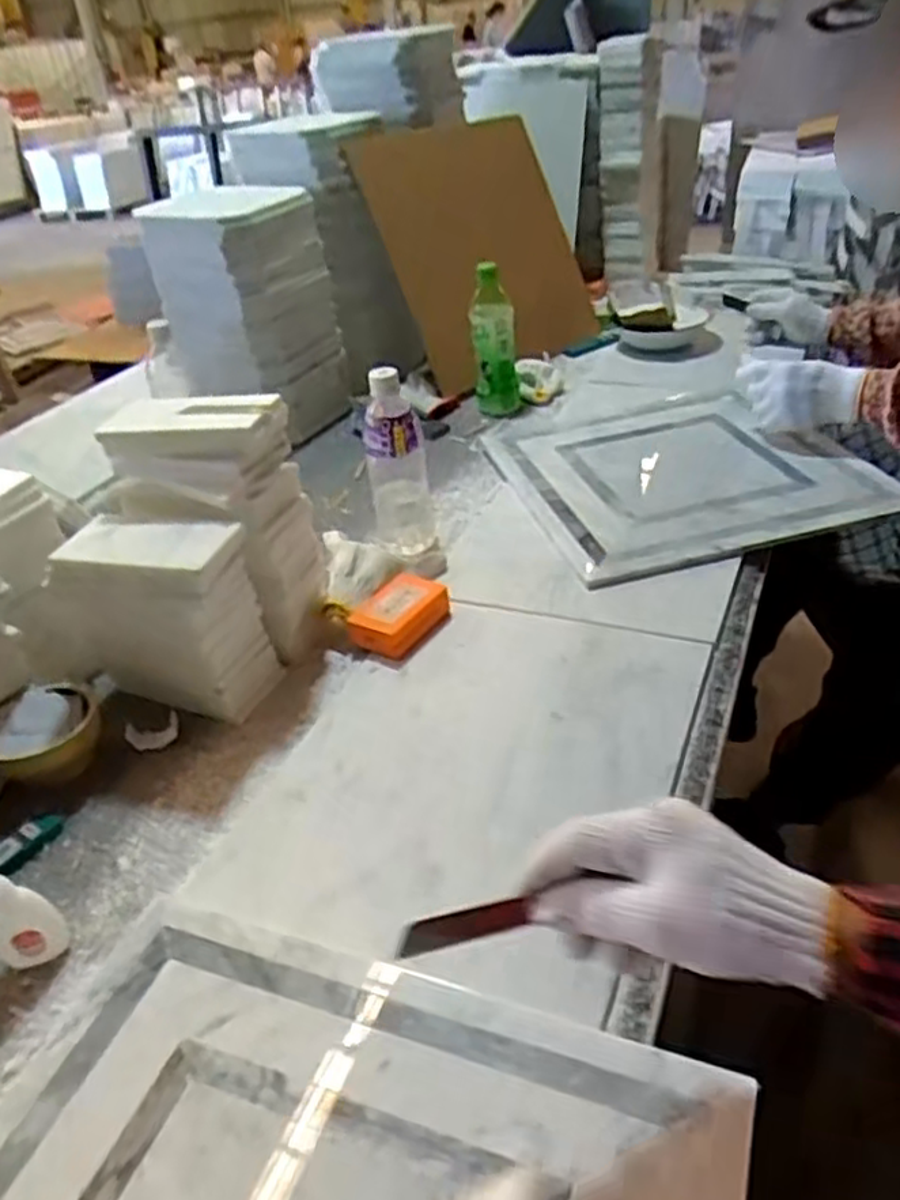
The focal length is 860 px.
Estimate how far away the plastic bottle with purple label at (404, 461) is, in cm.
96.0
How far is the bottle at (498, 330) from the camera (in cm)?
126.0
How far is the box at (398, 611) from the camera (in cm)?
84.8
